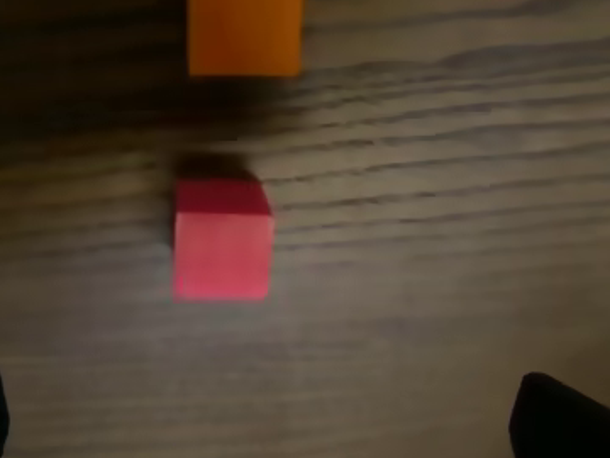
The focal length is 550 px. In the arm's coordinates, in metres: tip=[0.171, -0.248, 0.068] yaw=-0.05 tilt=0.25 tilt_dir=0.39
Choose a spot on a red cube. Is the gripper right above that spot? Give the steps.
Red cube: at (224, 226)
Spot straight below the gripper: (220, 264)
Error right in the picture: about 0.001 m
Error up in the picture: about 0.010 m
Picture right, in the arm's axes = (cos(yaw), sin(yaw)) = (cos(-0.05), sin(-0.05)) = (0.999, -0.050)
Picture up, in the arm's axes = (-sin(yaw), cos(yaw)) = (0.050, 0.999)
Move = error right * picture right + error up * picture up = 0.001 * (0.999, -0.050) + 0.010 * (0.050, 0.999) = (0.001, 0.010) m
Goal = tip + move = (0.171, -0.248) + (0.001, 0.010) = (0.172, -0.238) m
Length of the move = sqrt(0.001^2 + 0.010^2) = 0.010 m
Lined up (within 0.02 m)? 0.010 < 0.02, so yes
